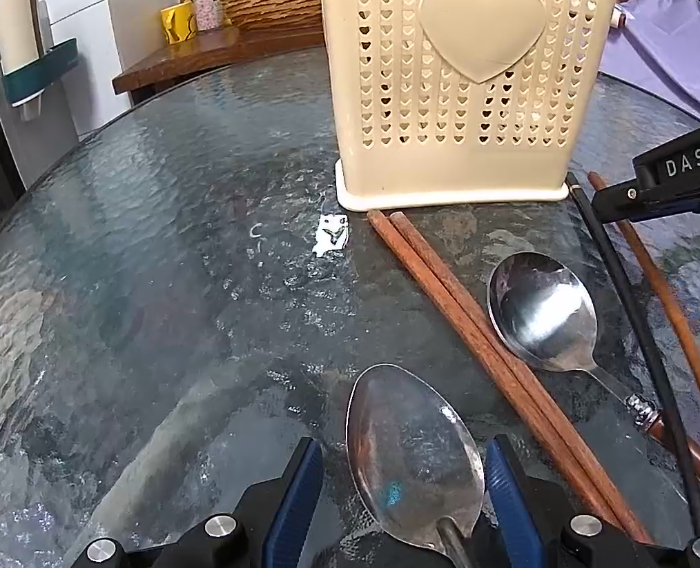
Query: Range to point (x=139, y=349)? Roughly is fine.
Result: 169 millimetres
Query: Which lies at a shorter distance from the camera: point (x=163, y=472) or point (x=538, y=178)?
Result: point (x=163, y=472)
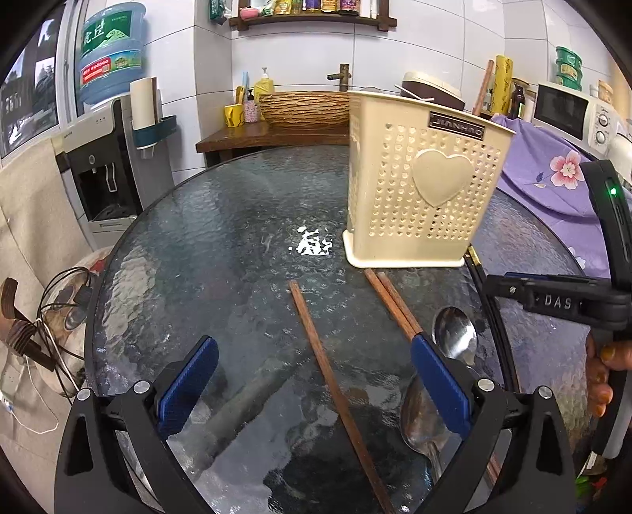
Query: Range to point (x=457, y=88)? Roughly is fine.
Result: 868 millimetres
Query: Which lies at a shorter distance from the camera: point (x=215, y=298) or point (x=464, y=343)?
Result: point (x=464, y=343)
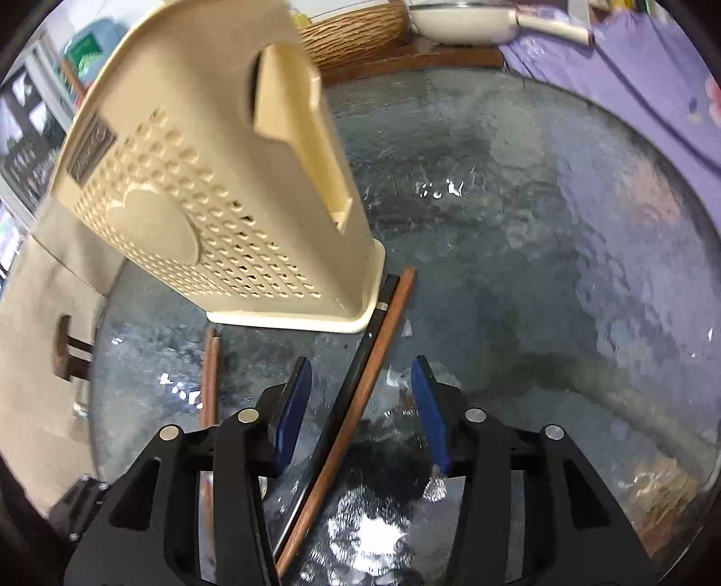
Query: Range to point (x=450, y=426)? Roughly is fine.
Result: 77 millimetres
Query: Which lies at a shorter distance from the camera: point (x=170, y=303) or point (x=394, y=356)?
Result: point (x=394, y=356)
